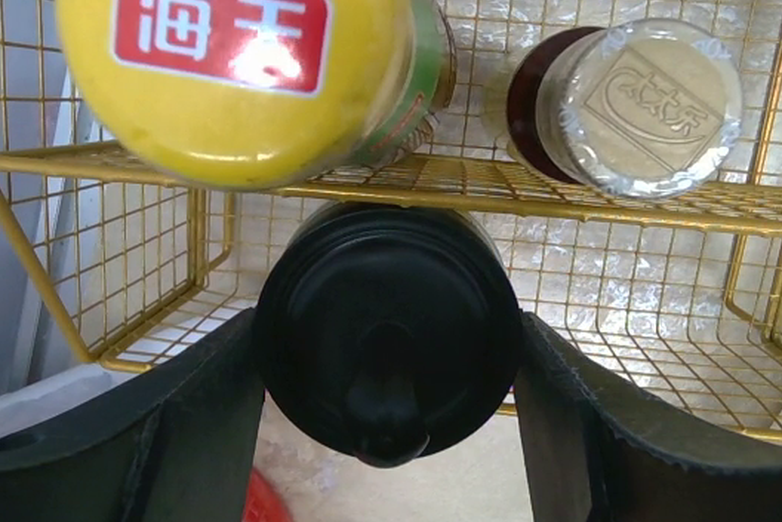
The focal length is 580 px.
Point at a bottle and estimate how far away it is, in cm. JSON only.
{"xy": [627, 108], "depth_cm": 8.7}
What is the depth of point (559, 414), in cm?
9.7
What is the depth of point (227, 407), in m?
0.111
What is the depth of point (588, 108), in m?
0.087
